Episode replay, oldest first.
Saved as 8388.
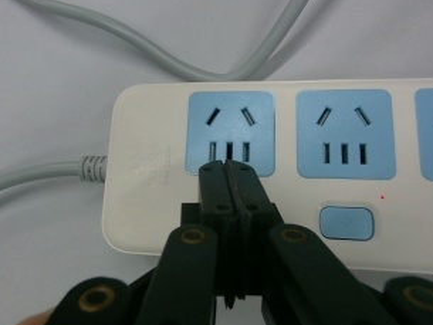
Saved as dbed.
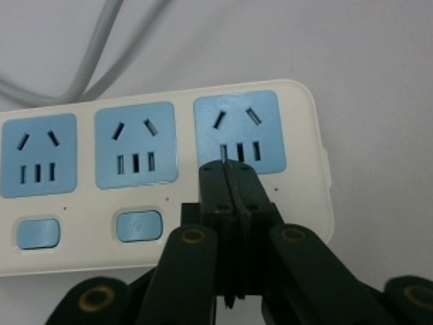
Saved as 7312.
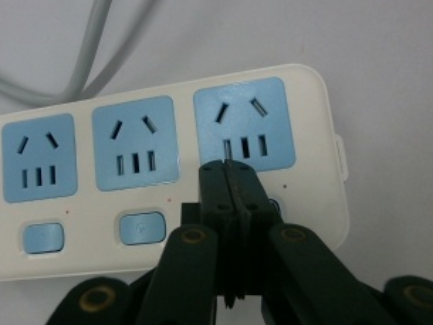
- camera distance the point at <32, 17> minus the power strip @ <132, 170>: 4.9 centimetres
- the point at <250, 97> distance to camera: 11.6 centimetres
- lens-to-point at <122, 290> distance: 5.7 centimetres
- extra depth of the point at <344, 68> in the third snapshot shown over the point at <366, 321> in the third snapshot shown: 9.6 centimetres
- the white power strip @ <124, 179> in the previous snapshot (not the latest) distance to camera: 12.2 centimetres
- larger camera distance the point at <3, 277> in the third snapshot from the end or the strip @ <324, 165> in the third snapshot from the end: the point at <3, 277> in the third snapshot from the end
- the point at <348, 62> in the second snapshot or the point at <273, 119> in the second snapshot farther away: the point at <348, 62> in the second snapshot
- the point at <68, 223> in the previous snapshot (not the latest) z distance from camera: 12.0 centimetres
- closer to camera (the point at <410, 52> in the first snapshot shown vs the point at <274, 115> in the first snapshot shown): the point at <274, 115> in the first snapshot shown
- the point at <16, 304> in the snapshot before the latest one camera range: 14.3 centimetres
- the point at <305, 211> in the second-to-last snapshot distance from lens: 11.8 centimetres
